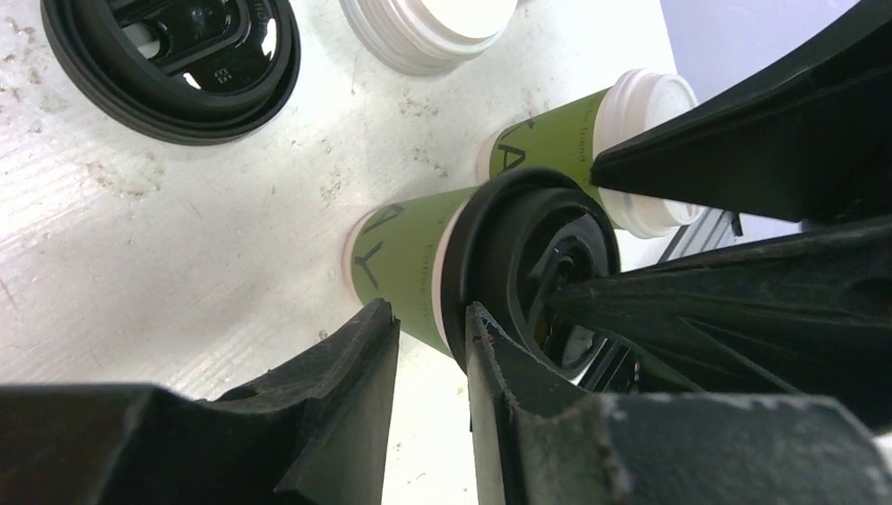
If you widened the canvas to add room next to the cup on the side away from the black lid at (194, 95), which edge would you extend, right or left? Answer: right
If the black lid is handed over to where the cup sits, which way does it travel in the image, left or right? Answer: right
If a flash went off at the camera, which object would its light reach last, the black lid or the cup? Answer: the cup
